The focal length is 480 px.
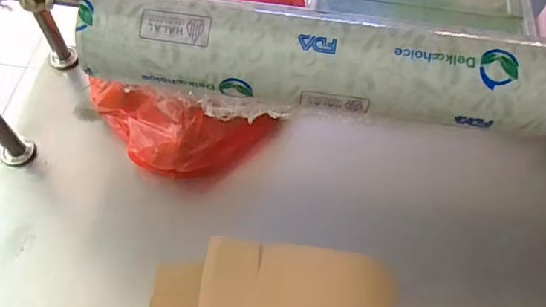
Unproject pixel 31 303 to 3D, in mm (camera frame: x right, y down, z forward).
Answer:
(-313, 195, 622)

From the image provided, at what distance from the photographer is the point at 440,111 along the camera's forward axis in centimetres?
40.2

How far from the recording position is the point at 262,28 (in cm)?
39.3

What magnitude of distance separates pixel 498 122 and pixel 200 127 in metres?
0.395

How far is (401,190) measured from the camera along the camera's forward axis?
90.1 centimetres

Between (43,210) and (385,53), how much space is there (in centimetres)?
54.4

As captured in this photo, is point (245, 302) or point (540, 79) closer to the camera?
point (540, 79)

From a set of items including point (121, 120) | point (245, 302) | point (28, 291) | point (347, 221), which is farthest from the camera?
point (347, 221)

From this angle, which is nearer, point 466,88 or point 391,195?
point 466,88

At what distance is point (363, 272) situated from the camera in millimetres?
596

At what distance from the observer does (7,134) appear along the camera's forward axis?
67.7 centimetres

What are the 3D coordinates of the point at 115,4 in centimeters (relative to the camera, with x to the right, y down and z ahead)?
(-13.1, -12.4, 39.4)

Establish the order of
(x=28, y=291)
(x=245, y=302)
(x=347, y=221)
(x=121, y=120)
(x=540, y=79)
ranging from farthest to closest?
1. (x=347, y=221)
2. (x=121, y=120)
3. (x=28, y=291)
4. (x=245, y=302)
5. (x=540, y=79)

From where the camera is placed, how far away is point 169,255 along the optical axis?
0.689 m

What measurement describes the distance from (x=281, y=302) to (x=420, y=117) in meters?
0.274

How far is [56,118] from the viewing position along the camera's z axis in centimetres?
75.4

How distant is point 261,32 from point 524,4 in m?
0.663

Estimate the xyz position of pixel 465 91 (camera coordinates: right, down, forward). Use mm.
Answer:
(157, -50, 388)

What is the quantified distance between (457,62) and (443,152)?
1.803 ft

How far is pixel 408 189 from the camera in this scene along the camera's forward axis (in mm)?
904

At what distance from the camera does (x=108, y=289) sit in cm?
64.7

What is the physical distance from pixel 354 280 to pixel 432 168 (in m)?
0.398

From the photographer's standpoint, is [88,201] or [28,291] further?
[88,201]
